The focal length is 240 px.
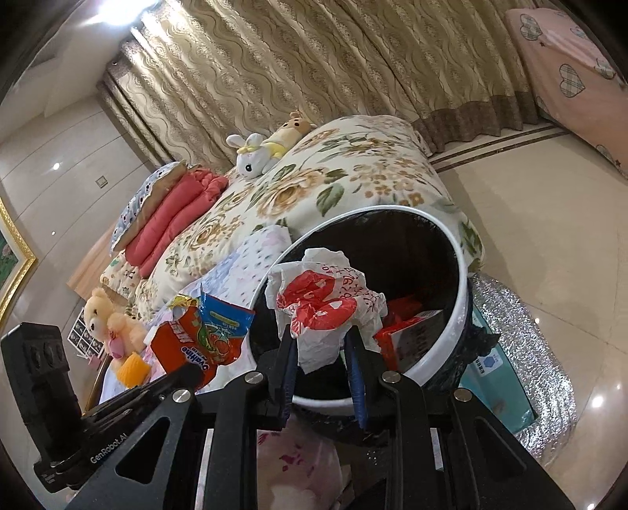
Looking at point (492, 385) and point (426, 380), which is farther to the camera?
point (492, 385)

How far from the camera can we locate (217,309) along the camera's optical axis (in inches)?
6.48

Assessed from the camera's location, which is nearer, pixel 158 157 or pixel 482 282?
pixel 482 282

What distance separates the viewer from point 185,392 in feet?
0.217

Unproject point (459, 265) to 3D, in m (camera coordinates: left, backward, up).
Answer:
(-0.096, -0.146, 0.002)

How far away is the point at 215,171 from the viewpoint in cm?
155.0

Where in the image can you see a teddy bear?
(106, 322)

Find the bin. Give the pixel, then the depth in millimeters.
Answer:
(406, 245), 247 millimeters

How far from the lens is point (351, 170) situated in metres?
0.426

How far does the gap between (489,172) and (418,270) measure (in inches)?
42.53

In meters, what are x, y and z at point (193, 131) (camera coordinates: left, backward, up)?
(0.899, -1.348, 0.981)

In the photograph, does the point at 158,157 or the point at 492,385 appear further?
the point at 158,157

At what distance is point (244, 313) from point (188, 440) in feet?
0.406

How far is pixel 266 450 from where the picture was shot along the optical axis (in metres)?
0.154

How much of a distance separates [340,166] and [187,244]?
0.584 metres

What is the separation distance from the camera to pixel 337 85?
109.2 centimetres

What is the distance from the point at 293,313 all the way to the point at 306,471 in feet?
0.483

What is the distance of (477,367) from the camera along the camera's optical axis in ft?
0.911

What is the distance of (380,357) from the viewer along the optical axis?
8.8cm
